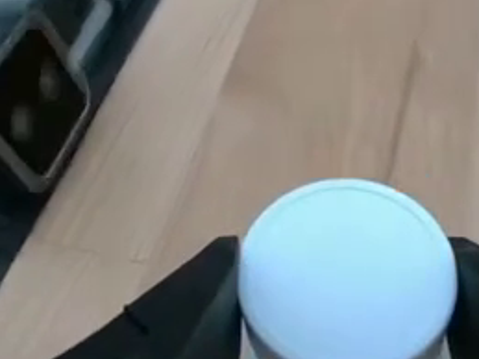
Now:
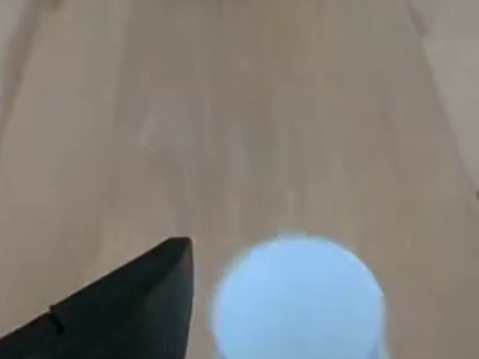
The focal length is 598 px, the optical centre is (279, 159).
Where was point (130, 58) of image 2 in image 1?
out of view
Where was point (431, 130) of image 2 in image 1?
out of view
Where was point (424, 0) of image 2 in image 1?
out of view
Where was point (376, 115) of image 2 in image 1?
out of view
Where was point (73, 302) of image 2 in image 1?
on the gripper
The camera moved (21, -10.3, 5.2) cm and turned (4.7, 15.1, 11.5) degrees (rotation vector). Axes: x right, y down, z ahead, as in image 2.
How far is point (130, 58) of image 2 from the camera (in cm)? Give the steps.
Same point in image 1: out of view, so can't triangulate
Depth ≈ 28.3 cm
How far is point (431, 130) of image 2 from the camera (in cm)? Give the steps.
Same point in image 1: out of view, so can't triangulate
Depth ≈ 24.6 cm
